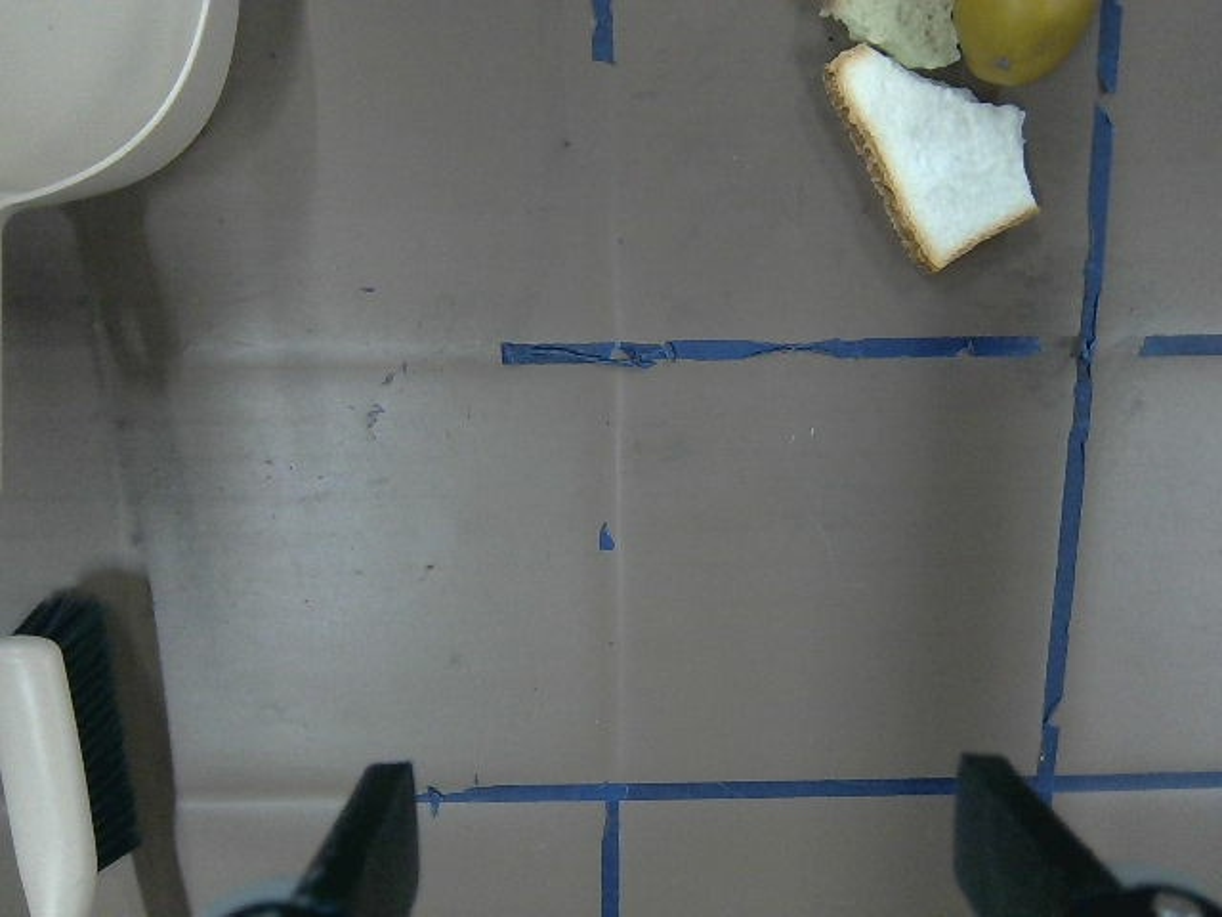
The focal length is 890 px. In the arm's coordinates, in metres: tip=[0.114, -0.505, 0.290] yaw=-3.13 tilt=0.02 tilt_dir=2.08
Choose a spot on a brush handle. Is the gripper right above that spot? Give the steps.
Brush handle: pixel (41, 744)
Spot straight below the gripper: (634, 497)
Error right in the image ≈ -0.284 m
Error up in the image ≈ -0.103 m
Image right, in the arm's axes = (cos(yaw), sin(yaw)) = (cos(-3.13), sin(-3.13)) = (-1.000, -0.012)
Image up, in the arm's axes = (-sin(yaw), cos(yaw)) = (0.012, -1.000)
Move = error right · image right + error up · image up = -0.284 · (-1.000, -0.012) + (-0.103) · (0.012, -1.000) = (0.283, 0.106) m
Goal = tip + move = (0.114, -0.505) + (0.283, 0.106) = (0.397, -0.399) m
Length of the move = √(0.283² + 0.106²) = 0.302 m
Lined up (within 0.02 m)? 0.302 ≥ 0.02, so no
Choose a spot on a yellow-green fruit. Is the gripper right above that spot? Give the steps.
Yellow-green fruit: pixel (1012, 39)
Spot straight below the gripper: (634, 497)
Error right in the image ≈ 0.160 m
Error up in the image ≈ 0.199 m
Image right, in the arm's axes = (cos(yaw), sin(yaw)) = (cos(-3.13), sin(-3.13)) = (-1.000, -0.012)
Image up, in the arm's axes = (-sin(yaw), cos(yaw)) = (0.012, -1.000)
Move = error right · image right + error up · image up = 0.160 · (-1.000, -0.012) + 0.199 · (0.012, -1.000) = (-0.158, -0.201) m
Goal = tip + move = (0.114, -0.505) + (-0.158, -0.201) = (-0.044, -0.706) m
Length of the move = √((-0.158)² + (-0.201)²) = 0.256 m
Lined up (within 0.02 m)? 0.256 ≥ 0.02, so no
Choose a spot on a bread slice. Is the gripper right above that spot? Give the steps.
Bread slice: pixel (940, 151)
Spot straight below the gripper: (634, 497)
Error right in the image ≈ 0.144 m
Error up in the image ≈ 0.161 m
Image right, in the arm's axes = (cos(yaw), sin(yaw)) = (cos(-3.13), sin(-3.13)) = (-1.000, -0.012)
Image up, in the arm's axes = (-sin(yaw), cos(yaw)) = (0.012, -1.000)
Move = error right · image right + error up · image up = 0.144 · (-1.000, -0.012) + 0.161 · (0.012, -1.000) = (-0.142, -0.163) m
Goal = tip + move = (0.114, -0.505) + (-0.142, -0.163) = (-0.028, -0.668) m
Length of the move = √((-0.142)² + (-0.163)²) = 0.216 m
Lined up (within 0.02 m)? 0.216 ≥ 0.02, so no
